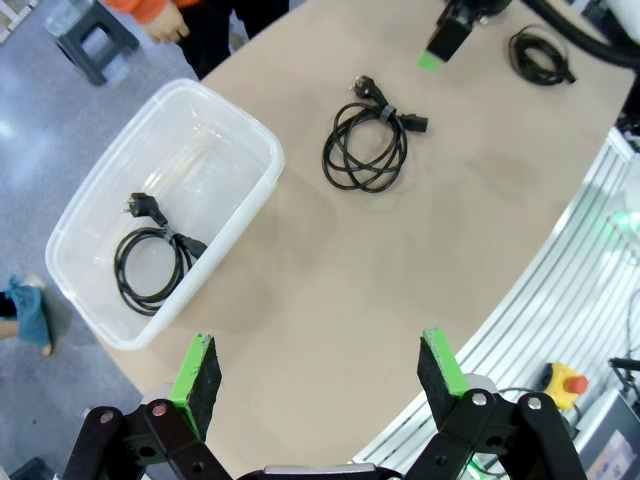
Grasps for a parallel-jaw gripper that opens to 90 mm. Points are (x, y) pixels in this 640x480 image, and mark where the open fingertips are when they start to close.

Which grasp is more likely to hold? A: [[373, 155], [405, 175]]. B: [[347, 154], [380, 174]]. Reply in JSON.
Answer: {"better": "A", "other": "too_narrow"}

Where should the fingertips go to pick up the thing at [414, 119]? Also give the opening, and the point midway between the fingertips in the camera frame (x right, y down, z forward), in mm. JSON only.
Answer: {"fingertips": [[379, 147], [410, 165]], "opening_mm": 53, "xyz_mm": [115, -137, 527]}

